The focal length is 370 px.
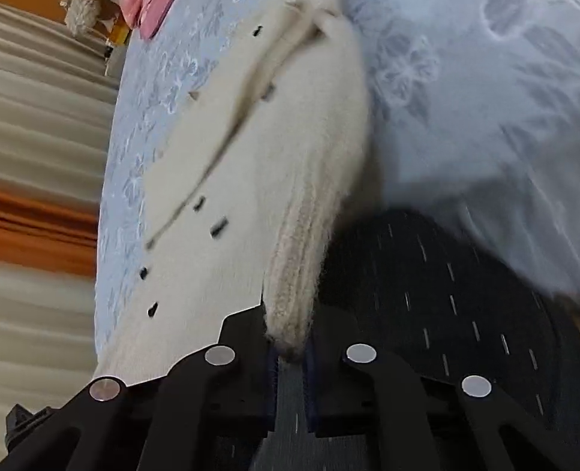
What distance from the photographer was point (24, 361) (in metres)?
1.16

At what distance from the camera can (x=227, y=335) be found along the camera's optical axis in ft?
0.30

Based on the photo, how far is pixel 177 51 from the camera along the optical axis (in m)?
0.80

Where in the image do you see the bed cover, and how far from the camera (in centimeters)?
[555,28], 17.6 centimeters

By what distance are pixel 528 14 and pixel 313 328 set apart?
10.54 inches

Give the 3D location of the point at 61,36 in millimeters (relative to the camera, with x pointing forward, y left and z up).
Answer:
(1954, 1622, 1339)

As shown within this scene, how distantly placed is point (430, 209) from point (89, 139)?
2.08 meters

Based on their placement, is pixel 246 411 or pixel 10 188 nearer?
pixel 246 411

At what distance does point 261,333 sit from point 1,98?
2233 mm

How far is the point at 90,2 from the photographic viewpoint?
176.8cm

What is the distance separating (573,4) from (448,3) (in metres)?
0.12

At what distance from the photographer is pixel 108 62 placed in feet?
6.63

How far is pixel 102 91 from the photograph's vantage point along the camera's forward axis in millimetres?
2023

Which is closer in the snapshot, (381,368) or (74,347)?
(381,368)

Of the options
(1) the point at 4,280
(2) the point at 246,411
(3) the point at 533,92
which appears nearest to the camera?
(2) the point at 246,411

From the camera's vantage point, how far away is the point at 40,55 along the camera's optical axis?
1.76m

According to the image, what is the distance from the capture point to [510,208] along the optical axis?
0.21 meters

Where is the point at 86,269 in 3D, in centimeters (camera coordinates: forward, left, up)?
(154.3, 94.4, -18.1)
